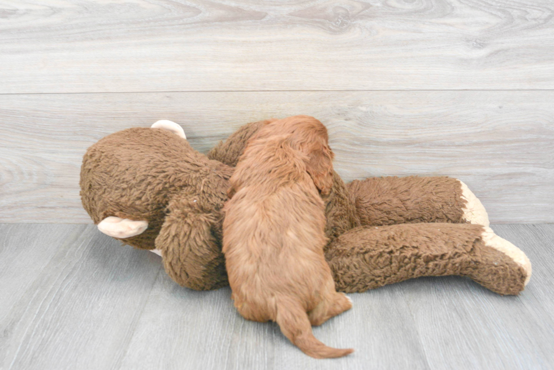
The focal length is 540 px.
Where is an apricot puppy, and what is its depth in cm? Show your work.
Position in the image: (284, 233)
Endpoints: (277, 121), (295, 344)
Apparent size = sqrt((295 - 277)^2 + (344 - 121)^2) = 224 px
Physical size ≈ 26.2 cm
Depth = focal length * physical size / apparent size = 540 * 26.2 / 224 = 63.2 cm
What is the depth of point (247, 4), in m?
0.72
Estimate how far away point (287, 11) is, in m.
0.72
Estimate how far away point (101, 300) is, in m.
0.71
